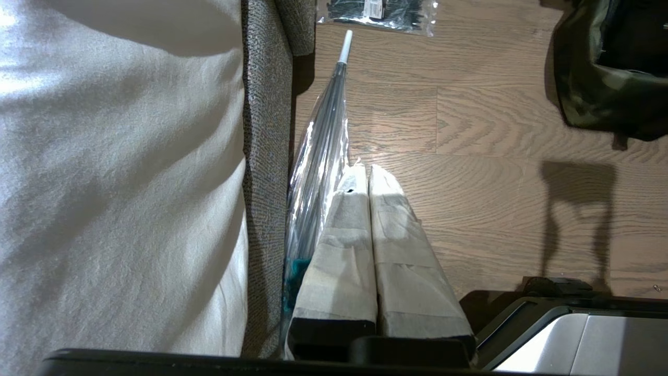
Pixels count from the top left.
- Estimate the real-world distance between pixel (404, 29) and pixel (514, 297). Give it in millimetres. Reply in plain English.
- 541 mm or so.
- For this image, determine the depth of the sofa at (264, 156). Give it in millimetres. Reply in plain English.
- The camera is 362 mm from the sofa at (264, 156).
- Work out how far pixel (415, 95) is from the camera's viewpoint. Give it in millimetres. Reply in plain English.
- It's 640 mm away.
- Where along the depth axis is pixel (76, 286), counting from the camera, in millimetres? Reply in plain English.
- It's about 124 mm away.
- Estimate how far the sofa at (264, 156) lies from pixel (415, 95) in the physical scene. Give it in millimetres. Reply in plain English.
- The distance is about 391 mm.
